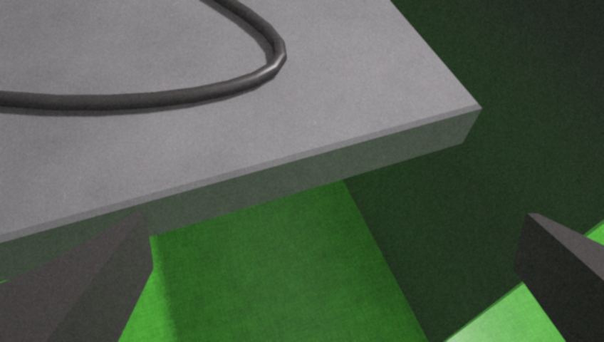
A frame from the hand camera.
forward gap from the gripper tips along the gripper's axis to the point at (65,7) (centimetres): 14.3
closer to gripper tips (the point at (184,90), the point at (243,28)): point at (184,90)
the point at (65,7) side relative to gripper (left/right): left
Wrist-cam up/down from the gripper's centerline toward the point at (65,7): up
